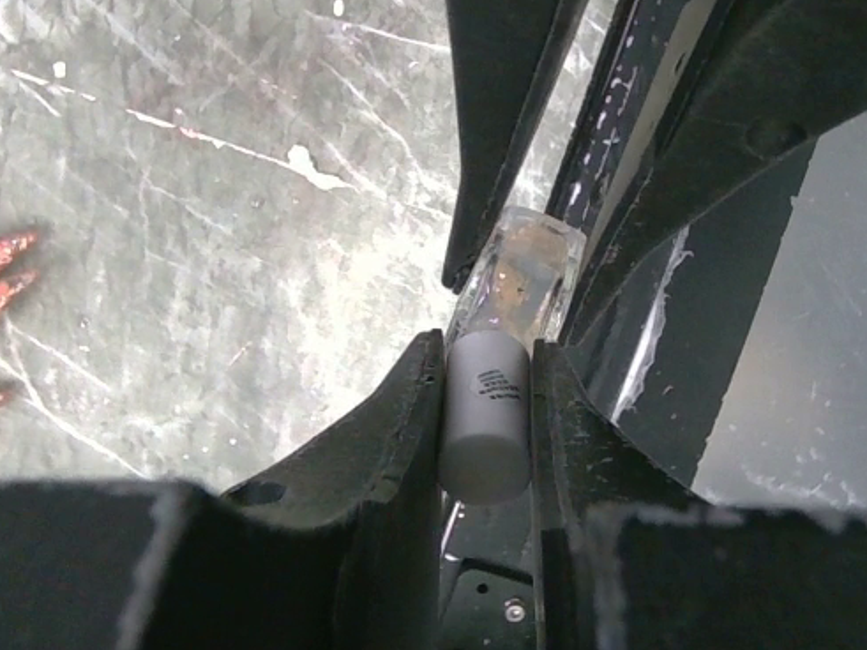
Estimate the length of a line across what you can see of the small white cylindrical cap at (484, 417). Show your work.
Real size ≈ 3.0 cm
Edges: (484, 331), (484, 504)
Size in pixels = 504 - 331 = 173 px
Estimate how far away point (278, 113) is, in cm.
38.9
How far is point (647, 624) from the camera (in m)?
0.032
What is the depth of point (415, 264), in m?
0.402
